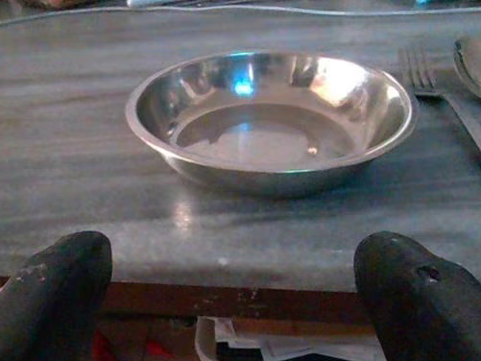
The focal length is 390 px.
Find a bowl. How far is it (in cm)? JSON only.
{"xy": [271, 116], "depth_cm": 23.8}
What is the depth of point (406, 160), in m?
0.21
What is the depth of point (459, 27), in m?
0.36
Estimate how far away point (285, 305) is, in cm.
16.6
